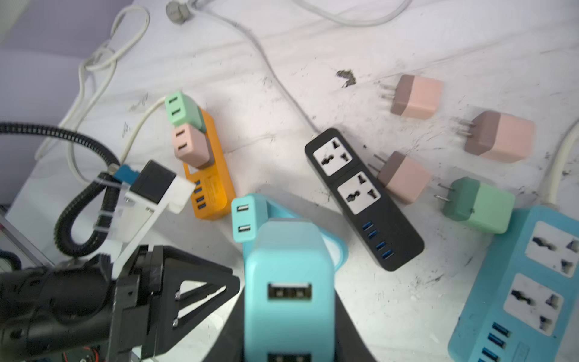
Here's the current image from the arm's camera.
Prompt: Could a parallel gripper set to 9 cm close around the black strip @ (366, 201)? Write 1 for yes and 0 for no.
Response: 1

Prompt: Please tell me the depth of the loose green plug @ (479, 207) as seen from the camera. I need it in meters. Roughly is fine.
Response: 0.20 m

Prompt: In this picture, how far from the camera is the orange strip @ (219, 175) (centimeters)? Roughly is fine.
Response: 27 cm

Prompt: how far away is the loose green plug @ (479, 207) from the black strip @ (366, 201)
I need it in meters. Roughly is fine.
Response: 0.11 m

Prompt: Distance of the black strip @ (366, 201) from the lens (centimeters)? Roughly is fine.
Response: 22 cm

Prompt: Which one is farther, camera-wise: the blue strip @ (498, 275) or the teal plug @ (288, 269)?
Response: the blue strip

